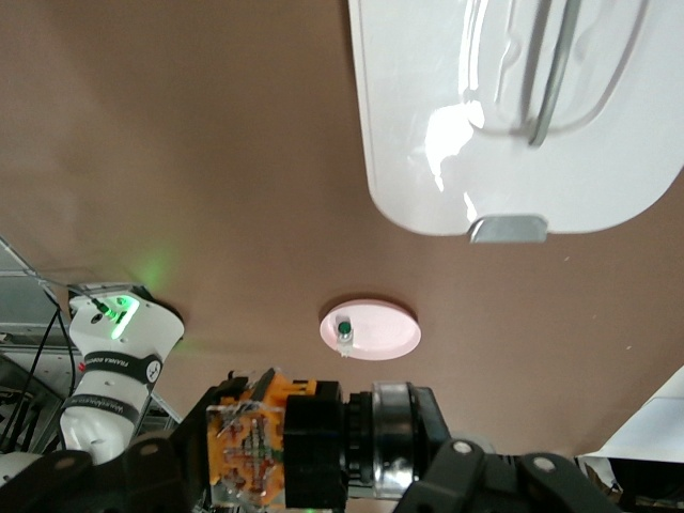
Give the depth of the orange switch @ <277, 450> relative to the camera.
around 123 millimeters

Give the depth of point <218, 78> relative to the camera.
around 439 millimeters

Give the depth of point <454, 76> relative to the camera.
around 271 millimeters

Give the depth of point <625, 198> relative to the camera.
around 324 millimeters

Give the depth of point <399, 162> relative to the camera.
around 320 millimeters

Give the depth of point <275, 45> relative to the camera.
around 409 millimeters

